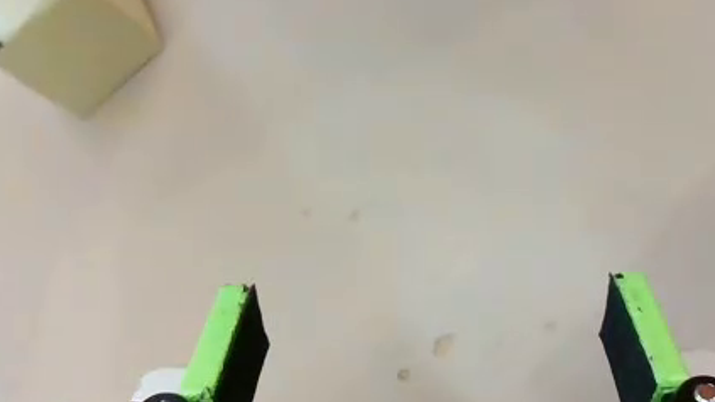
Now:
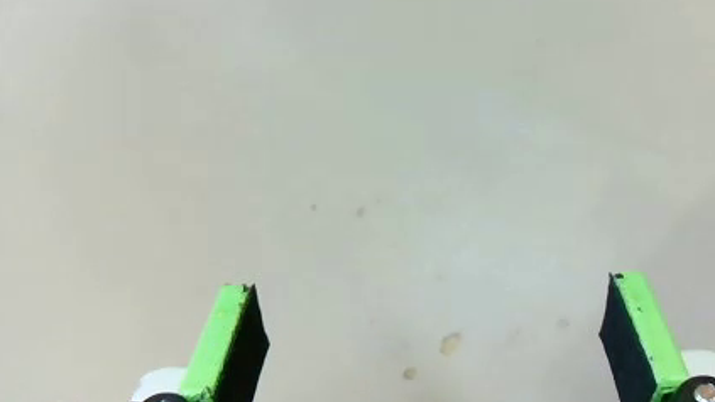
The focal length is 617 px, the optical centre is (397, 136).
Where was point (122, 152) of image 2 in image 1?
[118, 156]
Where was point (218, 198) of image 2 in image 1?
[214, 202]
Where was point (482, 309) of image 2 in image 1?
[476, 311]
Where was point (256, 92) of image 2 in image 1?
[250, 96]
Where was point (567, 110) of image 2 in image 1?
[558, 115]
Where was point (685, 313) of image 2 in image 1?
[675, 314]
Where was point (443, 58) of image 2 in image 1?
[436, 63]
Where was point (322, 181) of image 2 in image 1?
[316, 185]
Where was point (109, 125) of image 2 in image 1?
[104, 129]
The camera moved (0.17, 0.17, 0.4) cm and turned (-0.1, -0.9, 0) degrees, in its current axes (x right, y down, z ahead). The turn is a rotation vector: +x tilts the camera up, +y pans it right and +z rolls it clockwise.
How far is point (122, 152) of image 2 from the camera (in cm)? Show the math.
In image 1: (118, 156)
Lens distortion: too large to triangulate
Depth ≈ 37.5 cm
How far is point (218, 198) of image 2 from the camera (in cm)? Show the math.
In image 1: (214, 202)
Lens distortion: small
Corrected for the turn = (214, 202) rotated by (0.1, 0.9, 0) degrees = (225, 201)
Shift in x = 225 − 218 = 7 px, too small to triangulate
Depth ≈ 33.6 cm
